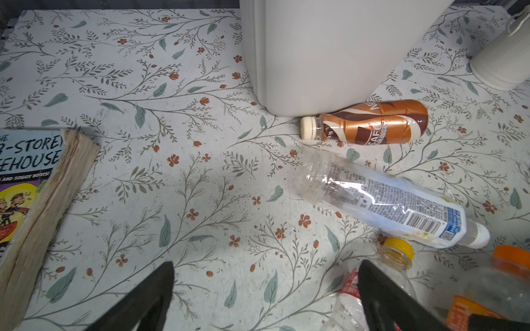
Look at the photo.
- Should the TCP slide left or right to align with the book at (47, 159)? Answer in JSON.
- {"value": "left"}
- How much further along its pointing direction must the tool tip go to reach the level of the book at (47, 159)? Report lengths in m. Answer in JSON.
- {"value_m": 0.14}
